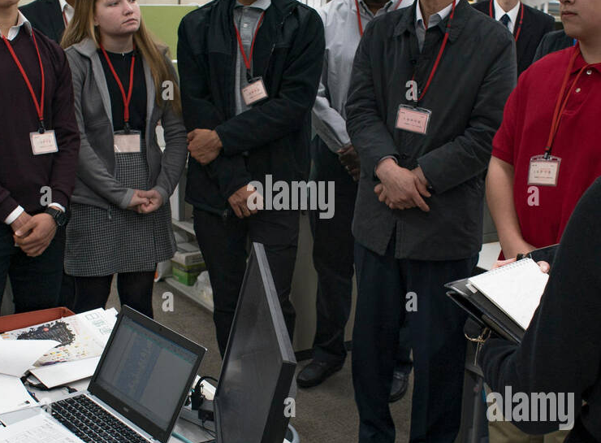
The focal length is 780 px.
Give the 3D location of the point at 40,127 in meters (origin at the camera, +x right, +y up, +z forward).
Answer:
(-0.80, 0.29, 2.40)

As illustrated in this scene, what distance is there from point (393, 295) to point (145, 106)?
1109 mm

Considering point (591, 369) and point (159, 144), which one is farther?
point (159, 144)

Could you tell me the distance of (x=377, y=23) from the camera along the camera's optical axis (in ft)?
8.12

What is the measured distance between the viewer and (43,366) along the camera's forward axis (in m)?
1.77

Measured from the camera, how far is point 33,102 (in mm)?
2370

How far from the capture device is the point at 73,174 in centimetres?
250

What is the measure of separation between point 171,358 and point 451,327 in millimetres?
1141

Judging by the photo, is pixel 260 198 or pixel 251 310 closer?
pixel 251 310

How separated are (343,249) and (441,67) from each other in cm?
113

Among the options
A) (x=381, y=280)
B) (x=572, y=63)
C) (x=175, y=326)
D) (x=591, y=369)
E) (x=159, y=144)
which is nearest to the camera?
(x=591, y=369)

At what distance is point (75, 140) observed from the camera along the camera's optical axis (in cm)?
251

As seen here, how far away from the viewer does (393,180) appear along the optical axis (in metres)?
2.32

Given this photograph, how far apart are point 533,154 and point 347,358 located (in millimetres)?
1805

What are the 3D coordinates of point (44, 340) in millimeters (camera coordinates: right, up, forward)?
(-617, -287, 1859)

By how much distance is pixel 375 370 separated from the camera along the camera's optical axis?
8.22 ft

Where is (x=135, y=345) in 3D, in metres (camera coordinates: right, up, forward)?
(-0.34, -0.26, 1.61)

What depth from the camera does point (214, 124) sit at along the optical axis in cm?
277

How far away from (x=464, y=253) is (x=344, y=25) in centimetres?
132

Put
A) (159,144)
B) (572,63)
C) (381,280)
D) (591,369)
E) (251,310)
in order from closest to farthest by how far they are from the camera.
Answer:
(591,369), (251,310), (572,63), (381,280), (159,144)

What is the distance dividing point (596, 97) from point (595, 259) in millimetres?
1133

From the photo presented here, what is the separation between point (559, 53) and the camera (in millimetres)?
2099

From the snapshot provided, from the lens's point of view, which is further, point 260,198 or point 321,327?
point 321,327
